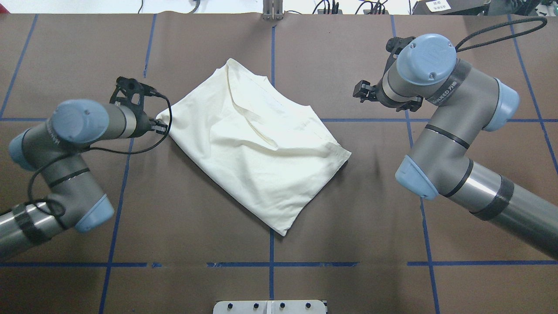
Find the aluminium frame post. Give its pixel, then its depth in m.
(272, 9), 0.990 m
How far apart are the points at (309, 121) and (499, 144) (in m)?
0.550
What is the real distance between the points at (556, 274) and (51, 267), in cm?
124.8
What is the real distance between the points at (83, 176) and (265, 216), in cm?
40.6
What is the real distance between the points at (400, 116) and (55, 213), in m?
0.867
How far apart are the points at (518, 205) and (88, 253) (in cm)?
90.9
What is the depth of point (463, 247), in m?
0.778
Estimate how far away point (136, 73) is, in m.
0.949
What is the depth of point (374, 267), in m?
0.758
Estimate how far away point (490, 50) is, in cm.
99.2
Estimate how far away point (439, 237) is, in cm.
78.7
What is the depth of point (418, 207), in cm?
81.3
